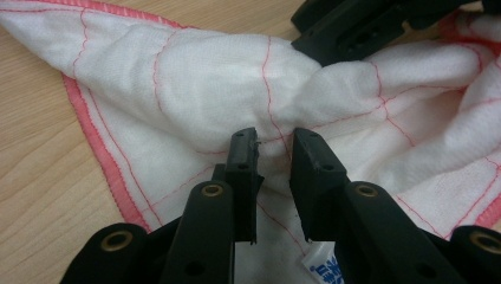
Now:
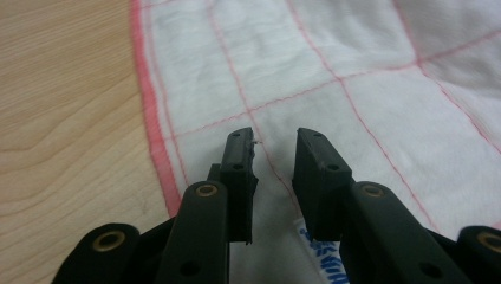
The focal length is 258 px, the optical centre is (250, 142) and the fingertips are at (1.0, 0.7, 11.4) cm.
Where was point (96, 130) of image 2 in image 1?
[61, 165]
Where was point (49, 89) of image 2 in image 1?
[13, 121]
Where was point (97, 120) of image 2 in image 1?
[63, 153]
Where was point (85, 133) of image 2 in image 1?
[50, 167]
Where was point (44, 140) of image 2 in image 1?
[6, 176]
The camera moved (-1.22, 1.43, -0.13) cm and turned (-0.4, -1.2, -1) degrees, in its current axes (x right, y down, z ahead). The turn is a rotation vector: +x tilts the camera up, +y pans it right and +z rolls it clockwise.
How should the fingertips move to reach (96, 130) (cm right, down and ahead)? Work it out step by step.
In image 1: (61, 165)
Lens distortion: small
With the camera's turn undone = (61, 165) rotated by (0.4, 1.2, 1) degrees = (69, 160)
Disparity in y = 160 − 130 = 30 px
Pixels from centre = 160 − 142 = 18 px
Depth = (focal length × move down − pixels from centre × move ahead) ÷ disparity = (258 × 1.43 − 18 × (-0.13)) ÷ 30 = (368.94 − (-2.34)) ÷ 30 = 371.28 ÷ 30 = 12.4 cm
Right of the camera = (x − centre x) × depth ÷ focal length = (96 − 250) × 12.4 ÷ 258 = -7.4 cm
Down from the camera = (y − centre y) × depth ÷ focal length = (130 − 142) × 12.4 ÷ 258 = -0.6 cm
From the fingertips = (right, down, depth) − fingertips = (-7.4, -0.6, 12.4) − (1.0, 0.7, 11.4) = (-8.4, -1.3, 1.0) cm
Between the fingers? no
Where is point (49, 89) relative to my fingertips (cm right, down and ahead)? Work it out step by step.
In image 1: (13, 121)
Lens distortion: small
With the camera's turn undone = (13, 121) rotated by (0.4, 1.2, 1) degrees = (23, 116)
Disparity in y = 116 − 89 = 27 px
Pixels from centre = 116 − 142 = -26 px
Depth = (focal length × move down − pixels from centre × move ahead) ÷ disparity = (258 × 1.43 − (-26) × (-0.13)) ÷ 27 = (368.94 − 3.38) ÷ 27 = 365.56 ÷ 27 = 13.5 cm
Right of the camera ≈ -10.7 cm
Down from the camera ≈ -2.8 cm
From the fingertips = (right, down, depth) − fingertips = (-10.7, -2.8, 13.5) − (1.0, 0.7, 11.4) = (-11.7, -3.5, 2.1) cm
Between the fingers? no
